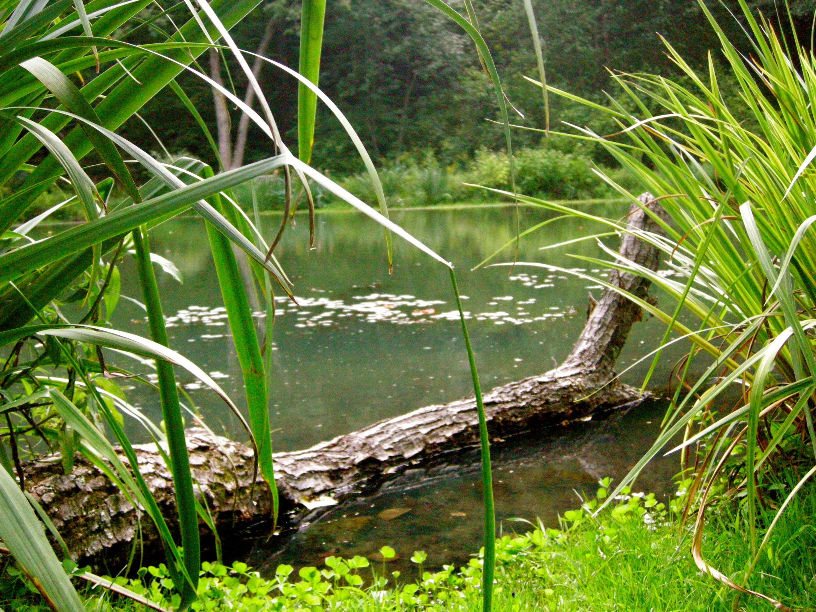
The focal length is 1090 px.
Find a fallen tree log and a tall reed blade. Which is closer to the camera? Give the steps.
Fallen tree log: pixel (353, 453), depth ≈ 380.7 cm
Tall reed blade: pixel (244, 339), depth ≈ 208.5 cm
Comparison: 208.5 < 380.7
Answer: tall reed blade
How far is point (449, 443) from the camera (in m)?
3.997
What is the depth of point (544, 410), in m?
4.232
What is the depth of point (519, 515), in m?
3.476
